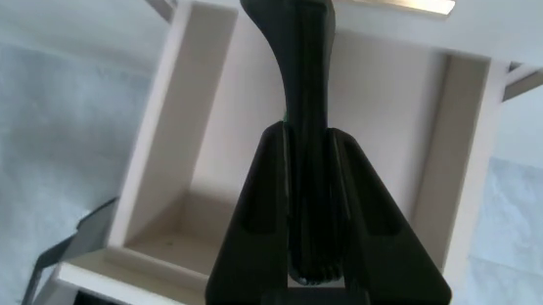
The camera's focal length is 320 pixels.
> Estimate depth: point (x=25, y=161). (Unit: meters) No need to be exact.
1.07 meters.
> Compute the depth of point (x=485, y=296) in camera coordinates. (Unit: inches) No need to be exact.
29 inches.
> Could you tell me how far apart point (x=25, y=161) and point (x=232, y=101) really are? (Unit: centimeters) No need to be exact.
96 centimeters.
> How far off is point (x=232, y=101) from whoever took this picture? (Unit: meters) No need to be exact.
0.47 meters.
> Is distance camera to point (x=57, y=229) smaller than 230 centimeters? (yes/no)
Yes.
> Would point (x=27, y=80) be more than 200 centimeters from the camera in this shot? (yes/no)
No.
